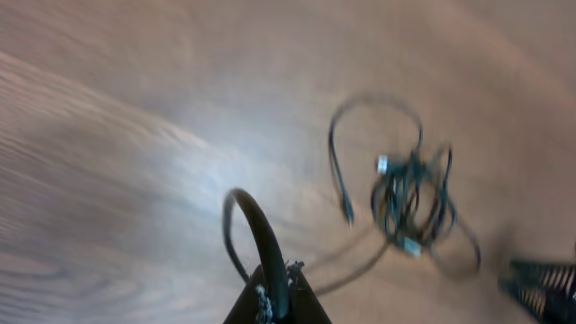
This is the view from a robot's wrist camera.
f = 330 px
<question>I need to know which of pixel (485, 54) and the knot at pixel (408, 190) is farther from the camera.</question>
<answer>Pixel (485, 54) is the farther one.</answer>
